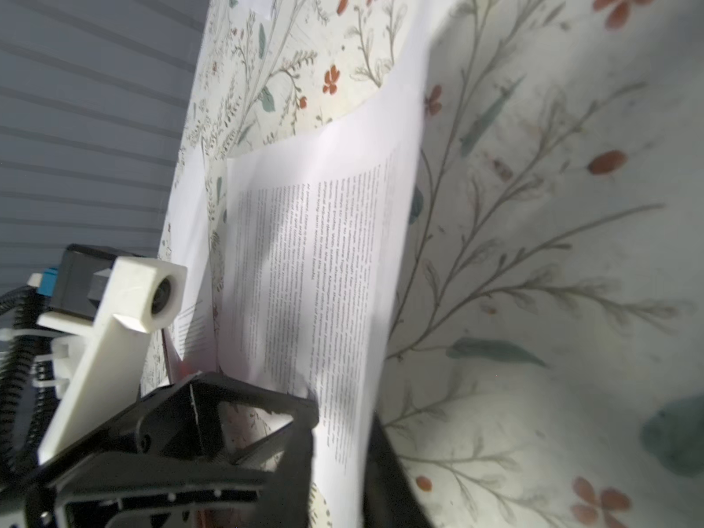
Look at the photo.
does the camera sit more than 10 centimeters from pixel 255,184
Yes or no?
Yes
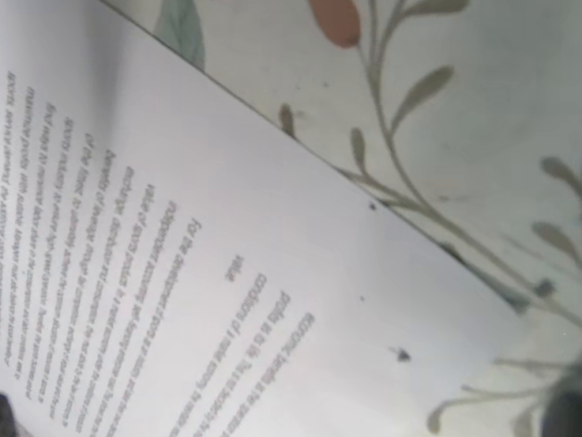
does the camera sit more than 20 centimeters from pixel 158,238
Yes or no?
No
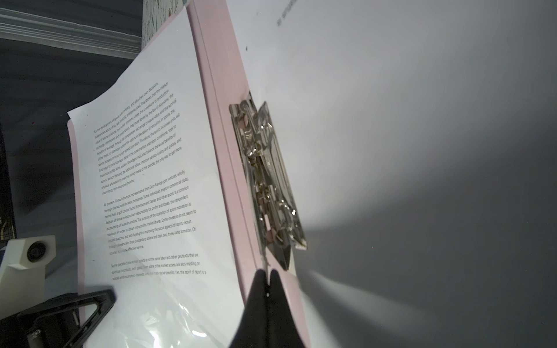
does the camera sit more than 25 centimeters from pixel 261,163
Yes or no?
No
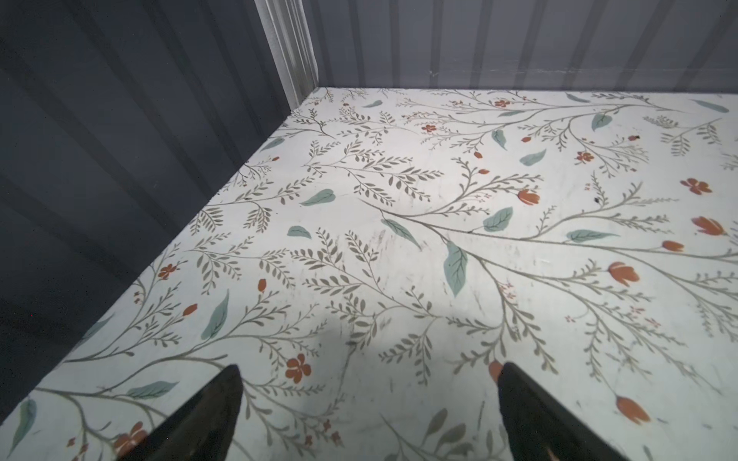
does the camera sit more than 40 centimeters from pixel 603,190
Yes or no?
No
